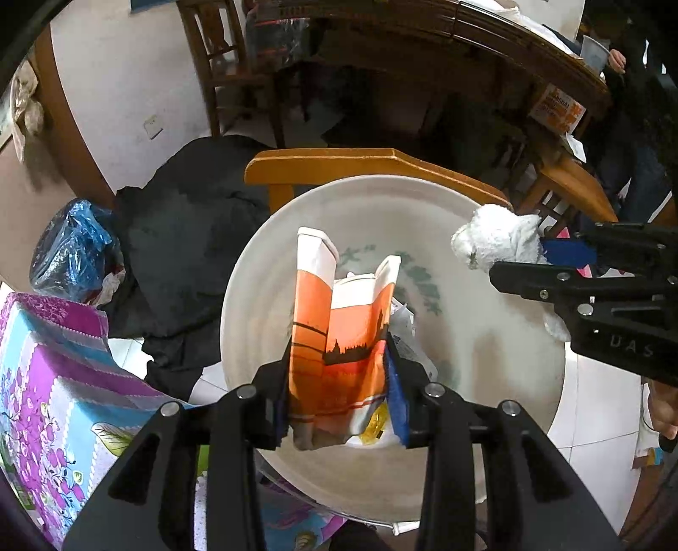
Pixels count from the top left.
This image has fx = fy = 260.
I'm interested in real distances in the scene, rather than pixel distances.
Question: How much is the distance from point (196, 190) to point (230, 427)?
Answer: 890 mm

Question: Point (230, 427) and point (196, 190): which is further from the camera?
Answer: point (196, 190)

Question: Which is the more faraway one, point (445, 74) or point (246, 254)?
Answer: point (445, 74)

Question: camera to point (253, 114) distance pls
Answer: 1375 mm

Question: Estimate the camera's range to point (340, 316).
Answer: 132 mm

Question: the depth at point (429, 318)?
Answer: 362 mm

